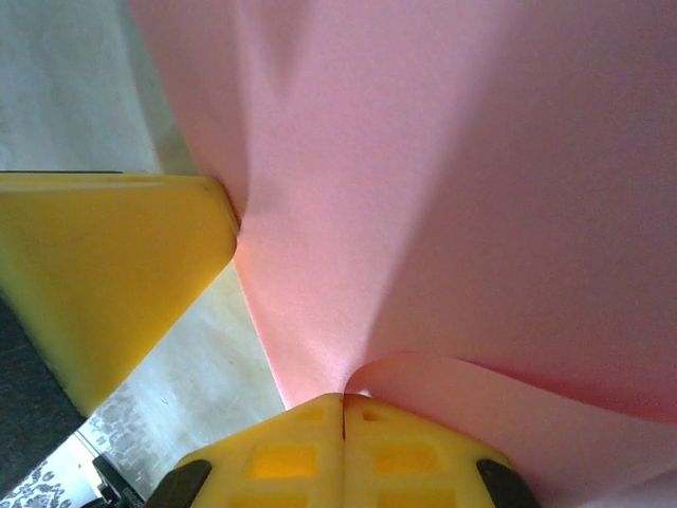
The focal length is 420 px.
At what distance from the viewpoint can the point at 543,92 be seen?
0.047 metres

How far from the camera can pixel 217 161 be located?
3.61 inches

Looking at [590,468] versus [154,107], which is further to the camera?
[154,107]

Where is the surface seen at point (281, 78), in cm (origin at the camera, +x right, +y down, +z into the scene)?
(-1.0, -3.1, 7.0)

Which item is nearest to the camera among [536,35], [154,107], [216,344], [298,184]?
[536,35]

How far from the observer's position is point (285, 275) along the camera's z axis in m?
0.092

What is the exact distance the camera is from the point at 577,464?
6.3 cm

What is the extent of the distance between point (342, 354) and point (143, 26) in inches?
3.29

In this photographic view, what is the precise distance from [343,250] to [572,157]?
0.041 metres

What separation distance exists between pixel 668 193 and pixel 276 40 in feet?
0.193

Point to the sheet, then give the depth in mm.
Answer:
(444, 159), 58 mm

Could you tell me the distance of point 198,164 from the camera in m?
0.097

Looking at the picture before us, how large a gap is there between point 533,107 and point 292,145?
41 millimetres

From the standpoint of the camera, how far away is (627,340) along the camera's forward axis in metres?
0.051

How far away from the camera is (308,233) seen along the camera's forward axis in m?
0.082

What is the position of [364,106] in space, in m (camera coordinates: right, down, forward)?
(0.004, -0.023, 0.062)

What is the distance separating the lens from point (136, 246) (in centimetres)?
6.7

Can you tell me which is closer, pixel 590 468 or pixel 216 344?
pixel 590 468
